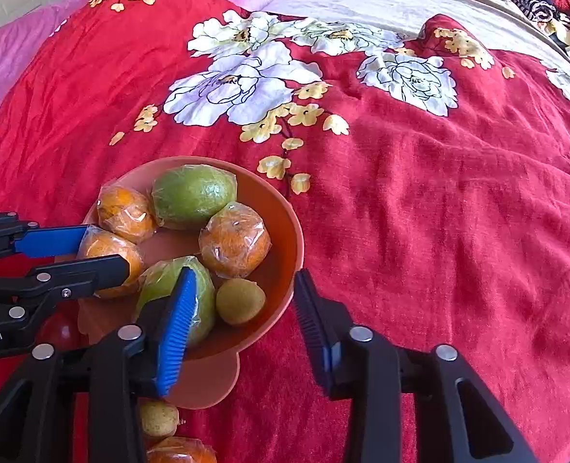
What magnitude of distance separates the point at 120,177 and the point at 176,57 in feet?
0.782

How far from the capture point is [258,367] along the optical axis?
0.435 ft

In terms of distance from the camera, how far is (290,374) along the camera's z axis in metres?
0.128

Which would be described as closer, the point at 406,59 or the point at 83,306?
the point at 83,306

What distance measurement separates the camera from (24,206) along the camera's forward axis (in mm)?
215

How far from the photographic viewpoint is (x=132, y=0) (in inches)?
10.84

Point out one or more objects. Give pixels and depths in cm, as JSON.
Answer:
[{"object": "kiwi", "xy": [240, 301], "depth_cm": 14.1}]

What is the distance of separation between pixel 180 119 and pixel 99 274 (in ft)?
0.552

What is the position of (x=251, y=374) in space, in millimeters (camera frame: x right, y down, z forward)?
(-14, 69, 131)

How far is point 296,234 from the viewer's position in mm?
156

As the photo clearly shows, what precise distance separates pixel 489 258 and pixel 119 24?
452mm

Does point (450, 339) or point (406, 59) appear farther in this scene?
point (406, 59)

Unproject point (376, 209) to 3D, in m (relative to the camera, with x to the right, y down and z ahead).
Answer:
(0.055, -0.012, 0.172)

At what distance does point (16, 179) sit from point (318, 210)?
0.353 metres

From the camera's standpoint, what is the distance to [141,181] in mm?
196

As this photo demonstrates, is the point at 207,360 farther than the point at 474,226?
No

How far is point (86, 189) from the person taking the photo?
0.208m

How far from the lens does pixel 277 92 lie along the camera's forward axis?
0.822ft
